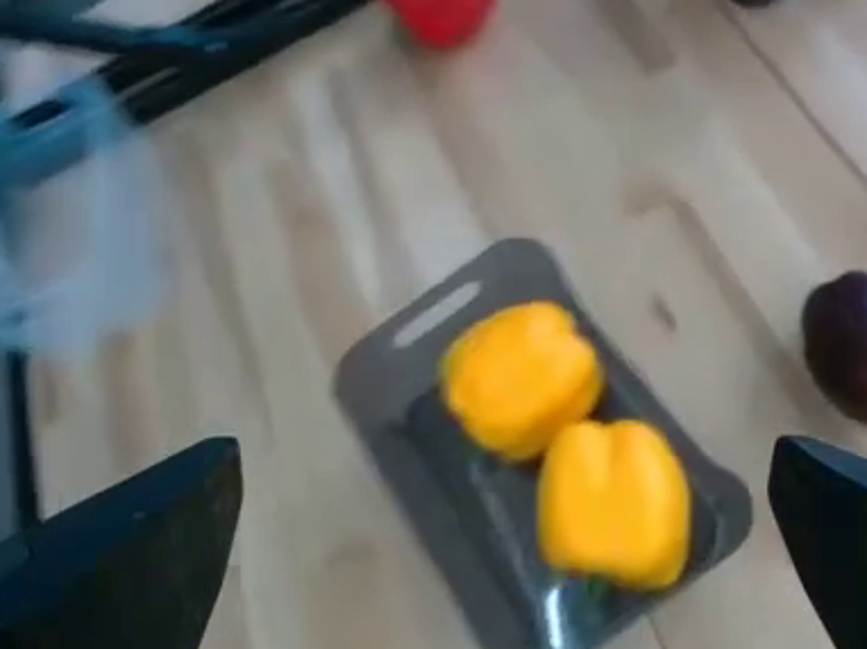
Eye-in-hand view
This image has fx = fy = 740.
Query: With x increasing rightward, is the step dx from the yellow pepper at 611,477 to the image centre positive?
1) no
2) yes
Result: 1)
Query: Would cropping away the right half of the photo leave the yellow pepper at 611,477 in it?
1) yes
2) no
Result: 2)
